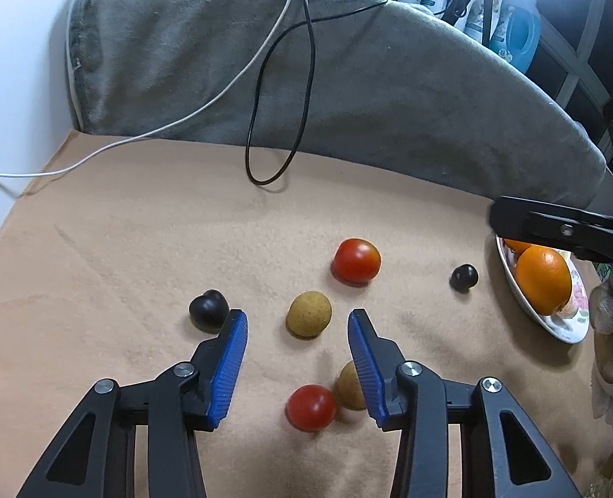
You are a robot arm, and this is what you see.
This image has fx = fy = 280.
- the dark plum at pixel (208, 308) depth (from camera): 14 centimeters
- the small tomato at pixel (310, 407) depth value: 12 centimeters
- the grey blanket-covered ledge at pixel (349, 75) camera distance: 23 centimeters
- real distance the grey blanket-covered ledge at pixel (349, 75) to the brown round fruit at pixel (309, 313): 22 centimeters
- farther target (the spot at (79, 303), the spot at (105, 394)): The spot at (79, 303)
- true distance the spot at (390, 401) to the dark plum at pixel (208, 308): 11 centimeters
